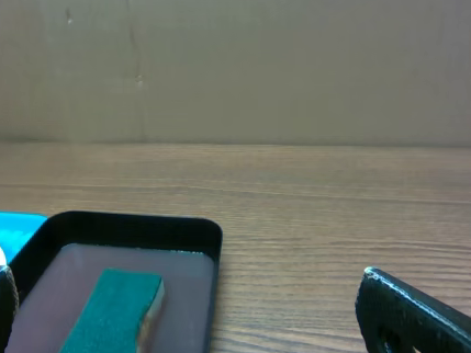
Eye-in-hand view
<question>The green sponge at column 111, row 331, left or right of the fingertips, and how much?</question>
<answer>2.1 in left, roughly.</answer>
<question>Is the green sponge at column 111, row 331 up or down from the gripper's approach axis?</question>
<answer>Move down.</answer>
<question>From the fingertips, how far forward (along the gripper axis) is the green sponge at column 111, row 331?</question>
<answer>I'd say 4.2 in.</answer>
